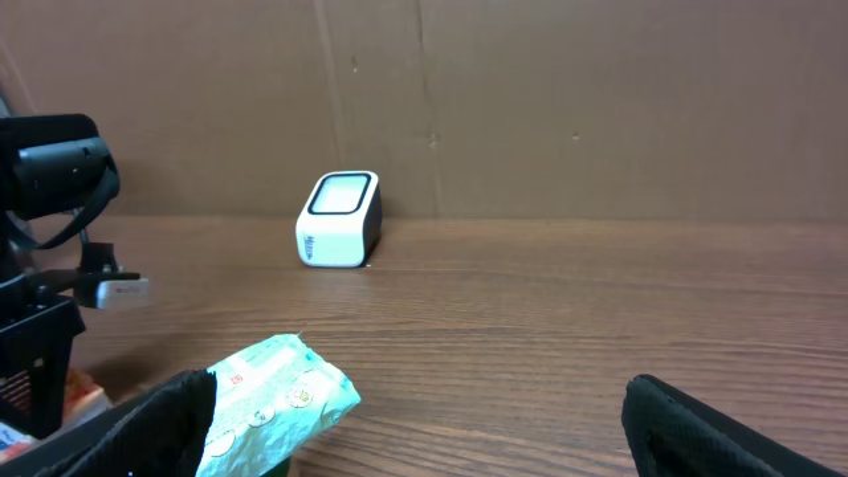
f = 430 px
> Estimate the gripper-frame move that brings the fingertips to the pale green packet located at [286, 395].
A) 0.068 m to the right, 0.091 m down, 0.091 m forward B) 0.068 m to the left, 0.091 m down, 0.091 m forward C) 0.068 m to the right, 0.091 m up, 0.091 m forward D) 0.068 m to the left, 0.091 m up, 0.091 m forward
B
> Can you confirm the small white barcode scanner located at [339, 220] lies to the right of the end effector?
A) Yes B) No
B
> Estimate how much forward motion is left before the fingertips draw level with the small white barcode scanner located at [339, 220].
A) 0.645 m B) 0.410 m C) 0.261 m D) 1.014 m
B
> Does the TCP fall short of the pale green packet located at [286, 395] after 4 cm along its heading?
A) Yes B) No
A
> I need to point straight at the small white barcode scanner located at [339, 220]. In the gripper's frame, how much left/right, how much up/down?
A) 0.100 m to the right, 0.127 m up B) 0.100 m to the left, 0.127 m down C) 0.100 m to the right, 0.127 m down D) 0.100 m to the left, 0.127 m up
B
